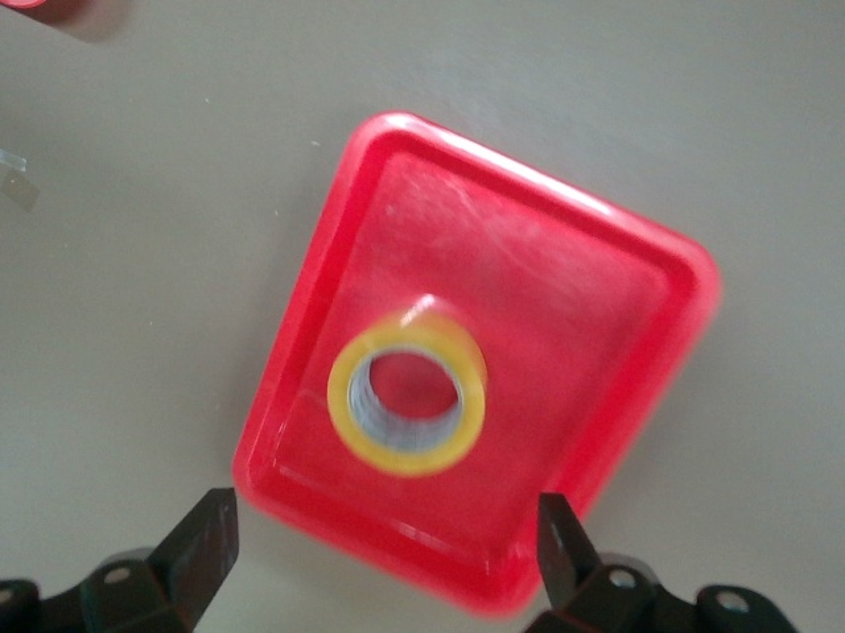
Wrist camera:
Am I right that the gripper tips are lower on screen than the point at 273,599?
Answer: no
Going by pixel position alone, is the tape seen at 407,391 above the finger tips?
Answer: yes
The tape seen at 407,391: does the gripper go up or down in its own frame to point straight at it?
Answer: down
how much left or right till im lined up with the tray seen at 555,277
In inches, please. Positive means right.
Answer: 4.2
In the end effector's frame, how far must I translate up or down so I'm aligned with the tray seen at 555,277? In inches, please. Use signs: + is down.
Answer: -2.6
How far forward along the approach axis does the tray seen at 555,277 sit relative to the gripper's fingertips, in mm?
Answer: 213
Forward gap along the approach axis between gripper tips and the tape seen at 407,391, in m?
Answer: 0.244
